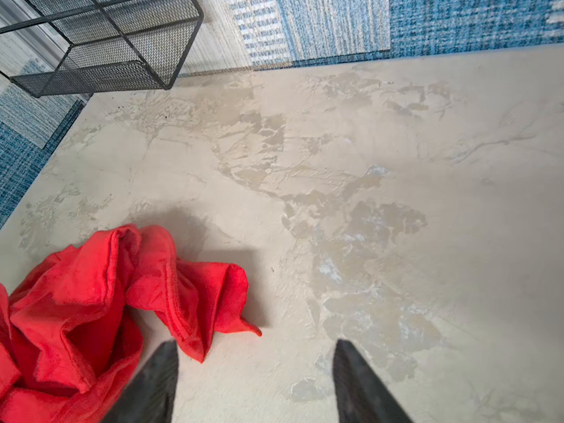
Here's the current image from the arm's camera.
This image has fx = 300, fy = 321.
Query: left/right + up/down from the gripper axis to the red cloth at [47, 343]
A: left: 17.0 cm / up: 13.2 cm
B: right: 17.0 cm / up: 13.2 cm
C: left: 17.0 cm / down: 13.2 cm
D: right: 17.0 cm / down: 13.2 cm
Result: C: left: 17.0 cm / down: 13.2 cm
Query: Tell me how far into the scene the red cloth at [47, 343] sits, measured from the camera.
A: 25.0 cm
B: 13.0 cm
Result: A: 25.0 cm
